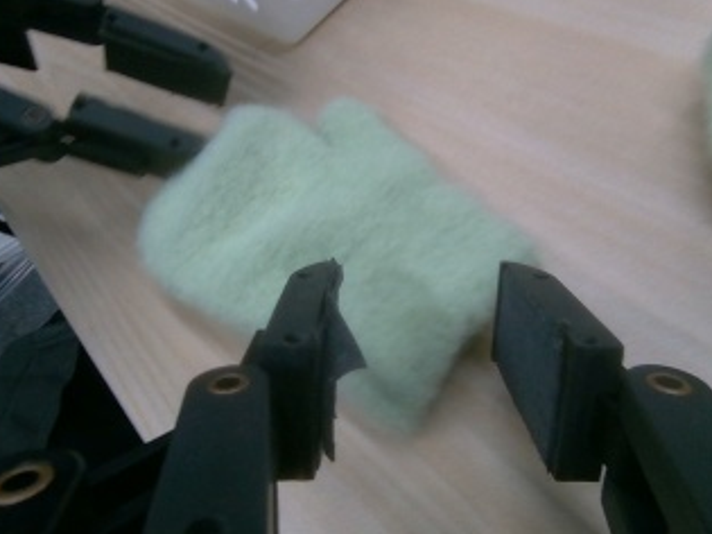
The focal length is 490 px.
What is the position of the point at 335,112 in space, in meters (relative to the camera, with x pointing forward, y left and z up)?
(0.159, 0.006, 0.050)

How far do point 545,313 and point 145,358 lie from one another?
0.440 ft

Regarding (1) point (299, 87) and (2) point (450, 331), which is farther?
(1) point (299, 87)

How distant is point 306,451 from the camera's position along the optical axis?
7.0cm

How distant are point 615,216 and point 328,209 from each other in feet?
0.253

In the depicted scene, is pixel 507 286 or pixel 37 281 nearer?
pixel 507 286

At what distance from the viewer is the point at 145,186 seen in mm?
203

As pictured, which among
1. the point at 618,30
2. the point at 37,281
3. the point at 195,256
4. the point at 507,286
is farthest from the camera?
the point at 37,281

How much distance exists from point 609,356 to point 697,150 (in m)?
0.096

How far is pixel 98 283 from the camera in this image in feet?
0.613

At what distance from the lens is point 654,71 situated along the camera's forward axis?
0.145 m

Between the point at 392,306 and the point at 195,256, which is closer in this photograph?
the point at 392,306

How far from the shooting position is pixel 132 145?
0.156m

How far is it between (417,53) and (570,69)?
0.057 m

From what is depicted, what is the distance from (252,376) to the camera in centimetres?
6.8

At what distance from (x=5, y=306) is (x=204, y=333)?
138.9cm

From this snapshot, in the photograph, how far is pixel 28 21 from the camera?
16.6 cm

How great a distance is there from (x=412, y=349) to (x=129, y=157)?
0.118 m

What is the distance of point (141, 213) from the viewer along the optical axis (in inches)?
7.76

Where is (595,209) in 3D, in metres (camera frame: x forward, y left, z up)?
(0.132, -0.066, 0.016)

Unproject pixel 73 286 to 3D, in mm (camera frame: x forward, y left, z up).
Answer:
(191, 108, -7)

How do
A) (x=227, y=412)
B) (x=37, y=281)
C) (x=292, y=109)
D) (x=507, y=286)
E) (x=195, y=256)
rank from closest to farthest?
(x=227, y=412) < (x=507, y=286) < (x=195, y=256) < (x=292, y=109) < (x=37, y=281)

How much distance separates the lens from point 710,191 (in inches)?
4.85
